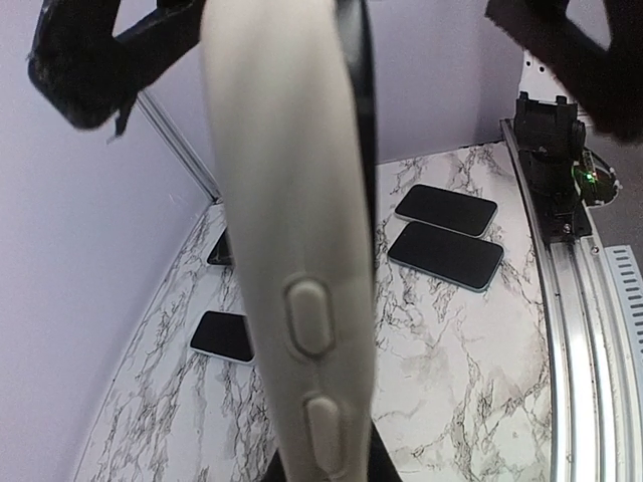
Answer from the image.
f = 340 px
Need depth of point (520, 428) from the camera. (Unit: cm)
24.8 cm, roughly.
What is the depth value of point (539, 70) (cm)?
Depth: 29.9 cm.
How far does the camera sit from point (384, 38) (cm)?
Close to 50.7 cm.
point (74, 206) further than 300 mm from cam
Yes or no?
yes
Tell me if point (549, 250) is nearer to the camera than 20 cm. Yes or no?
no
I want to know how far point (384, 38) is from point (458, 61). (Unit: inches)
Estimated: 5.4 in.
